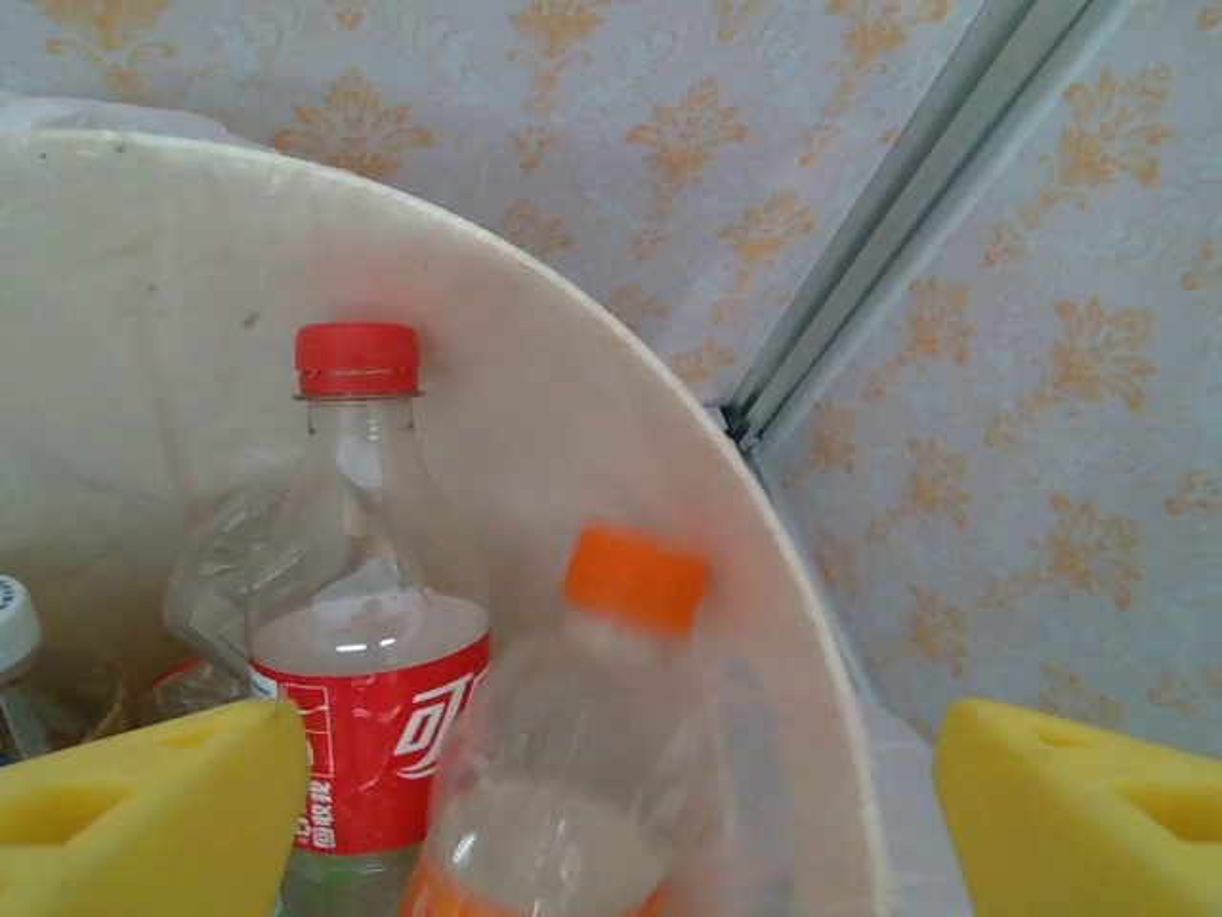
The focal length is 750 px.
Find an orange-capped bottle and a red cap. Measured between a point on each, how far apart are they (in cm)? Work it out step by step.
Orange-capped bottle: pixel (537, 826), depth ~ 16.0 cm
Red cap: pixel (346, 358), depth ~ 17.9 cm
Gap across the image ~ 11.4 cm
Depth gap = 17.9 - 16.0 = 1.9 cm
Straight-line distance = sqrt(gap across the image**2 + depth gap**2) = sqrt(11.4**2 + 1.9**2) = 11.6 cm
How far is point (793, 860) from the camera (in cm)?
13.5
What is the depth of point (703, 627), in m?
0.16
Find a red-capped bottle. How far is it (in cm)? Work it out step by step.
Position in the image: (367, 619)
Edges: (247, 619), (487, 619)
Span in the image = 487 - 247 = 240 px
Physical span ~ 6.0 cm
Depth = focal length * physical span / span in the image = 750 * 6.0 / 240 = 18.8 cm
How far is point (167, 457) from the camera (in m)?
0.23
